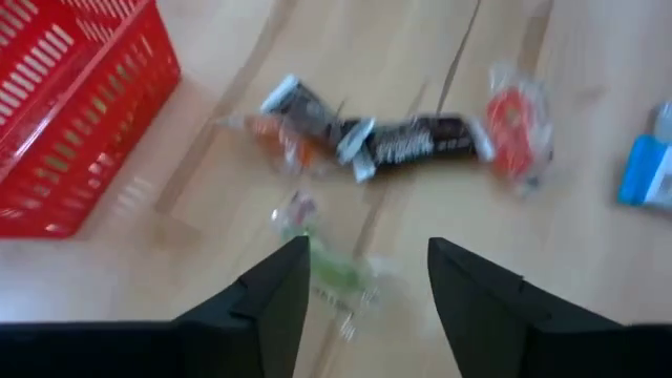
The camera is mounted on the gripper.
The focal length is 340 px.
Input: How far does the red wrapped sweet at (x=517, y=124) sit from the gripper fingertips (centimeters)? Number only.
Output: 11.7
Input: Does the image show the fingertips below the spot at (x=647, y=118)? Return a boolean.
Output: True
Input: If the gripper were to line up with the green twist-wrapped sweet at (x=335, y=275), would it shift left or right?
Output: left
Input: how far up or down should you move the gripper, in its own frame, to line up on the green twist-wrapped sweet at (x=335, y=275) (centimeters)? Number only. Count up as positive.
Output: -3.9
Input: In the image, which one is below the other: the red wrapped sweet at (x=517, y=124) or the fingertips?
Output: The fingertips
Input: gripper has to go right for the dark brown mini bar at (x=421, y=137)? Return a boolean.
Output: True
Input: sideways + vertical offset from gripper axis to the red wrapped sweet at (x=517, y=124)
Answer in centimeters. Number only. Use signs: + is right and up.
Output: [8.1, 2.9]
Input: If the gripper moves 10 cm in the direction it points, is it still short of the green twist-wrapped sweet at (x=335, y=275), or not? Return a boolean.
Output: False
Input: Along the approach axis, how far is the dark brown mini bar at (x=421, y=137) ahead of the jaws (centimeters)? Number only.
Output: 7.6
